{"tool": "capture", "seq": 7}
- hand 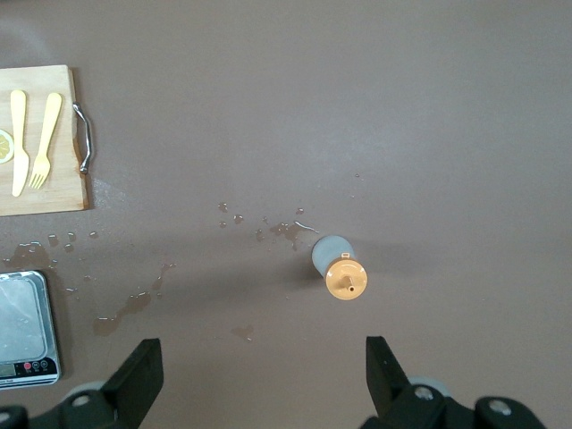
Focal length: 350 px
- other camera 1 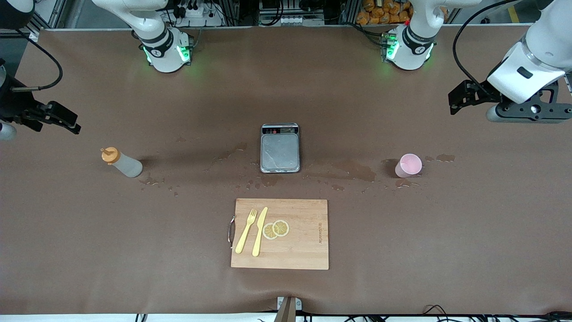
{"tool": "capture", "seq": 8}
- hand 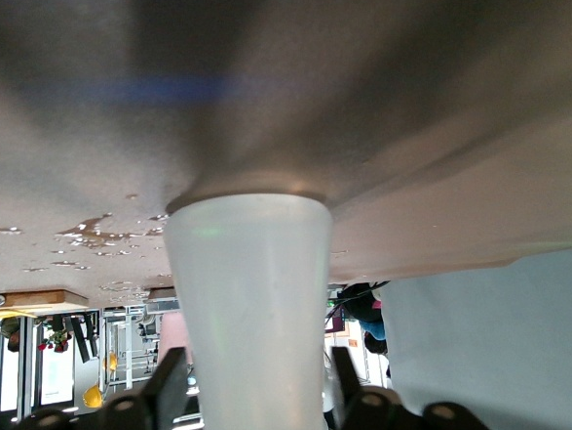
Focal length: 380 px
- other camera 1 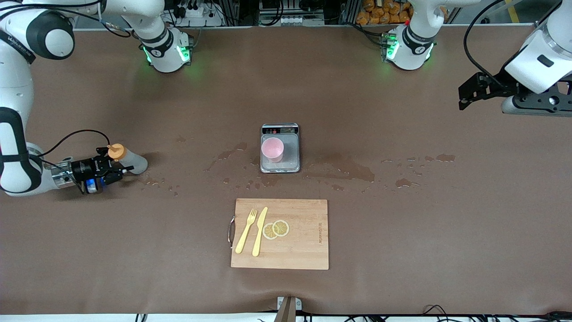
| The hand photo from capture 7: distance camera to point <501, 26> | 56.3 centimetres |
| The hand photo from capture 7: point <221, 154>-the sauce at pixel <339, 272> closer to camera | the sauce at pixel <339, 272> |
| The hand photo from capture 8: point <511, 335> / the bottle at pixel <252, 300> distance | 164.5 centimetres |
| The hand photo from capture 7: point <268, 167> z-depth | 58.8 centimetres |
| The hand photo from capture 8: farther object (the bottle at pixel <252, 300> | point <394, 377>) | point <394, 377> |
